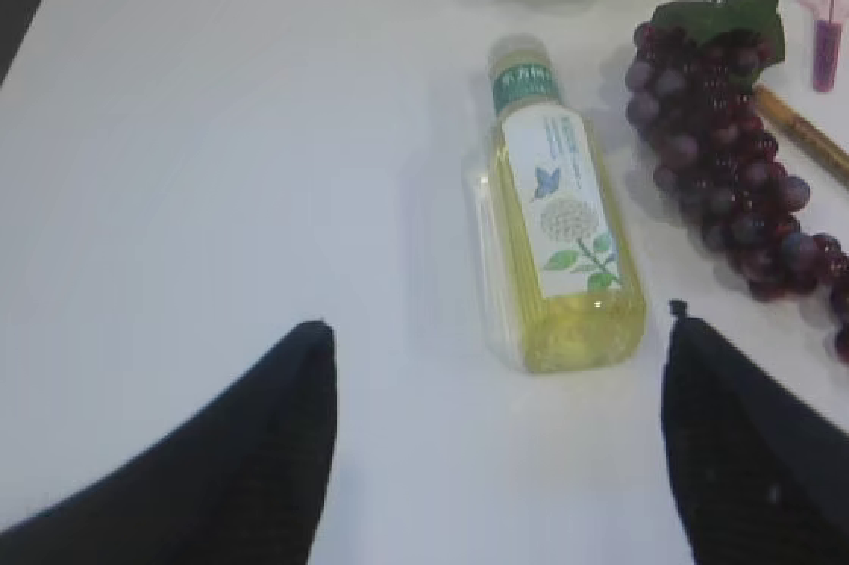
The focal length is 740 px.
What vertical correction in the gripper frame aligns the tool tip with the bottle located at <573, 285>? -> Shift 3.8 inches down.
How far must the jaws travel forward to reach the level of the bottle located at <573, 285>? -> Something like 7.9 inches.
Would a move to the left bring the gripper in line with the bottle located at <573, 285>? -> No
